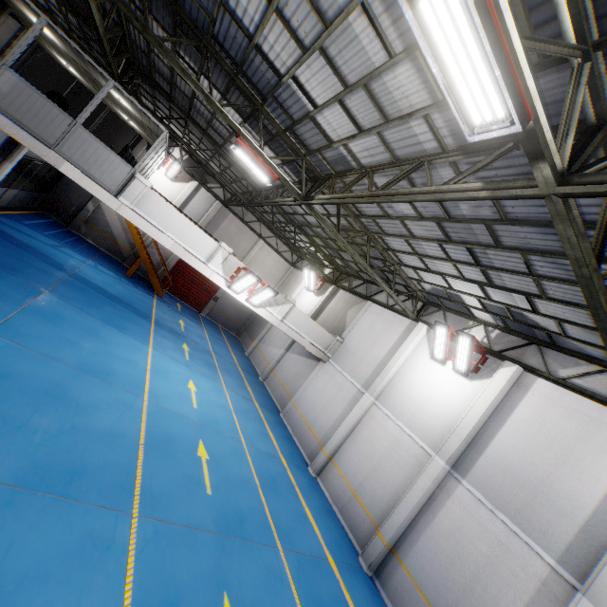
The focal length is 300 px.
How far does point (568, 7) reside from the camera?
3037mm

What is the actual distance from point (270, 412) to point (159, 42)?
49.4 feet

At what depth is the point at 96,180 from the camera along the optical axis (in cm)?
1041

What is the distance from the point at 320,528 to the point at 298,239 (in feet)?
55.3

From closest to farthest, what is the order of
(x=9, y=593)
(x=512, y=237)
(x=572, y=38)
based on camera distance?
(x=572, y=38) < (x=9, y=593) < (x=512, y=237)

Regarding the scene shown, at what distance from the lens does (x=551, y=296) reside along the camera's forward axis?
755cm

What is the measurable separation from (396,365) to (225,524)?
8.64 metres

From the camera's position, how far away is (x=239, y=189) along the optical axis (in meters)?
20.7

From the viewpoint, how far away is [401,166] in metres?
6.87

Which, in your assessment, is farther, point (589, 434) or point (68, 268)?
point (68, 268)

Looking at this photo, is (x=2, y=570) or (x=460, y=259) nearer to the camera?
(x=2, y=570)

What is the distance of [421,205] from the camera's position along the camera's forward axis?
7961mm

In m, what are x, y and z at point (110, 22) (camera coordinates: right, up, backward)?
(-6.16, 8.97, -9.68)

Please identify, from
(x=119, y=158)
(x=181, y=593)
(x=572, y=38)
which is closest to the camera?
(x=572, y=38)

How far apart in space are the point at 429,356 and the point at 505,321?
10.0 ft

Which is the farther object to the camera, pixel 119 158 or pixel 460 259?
pixel 119 158

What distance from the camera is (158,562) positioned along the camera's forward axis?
5.32 m

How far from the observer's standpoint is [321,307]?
20281mm

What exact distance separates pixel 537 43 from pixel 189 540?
9.22 meters

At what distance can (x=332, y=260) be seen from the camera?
20.1 meters

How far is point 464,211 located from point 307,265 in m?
18.5

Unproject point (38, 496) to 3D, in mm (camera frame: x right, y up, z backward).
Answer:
(-4306, -3135, -4930)

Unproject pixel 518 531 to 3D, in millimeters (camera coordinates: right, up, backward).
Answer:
(5461, -5798, -7715)
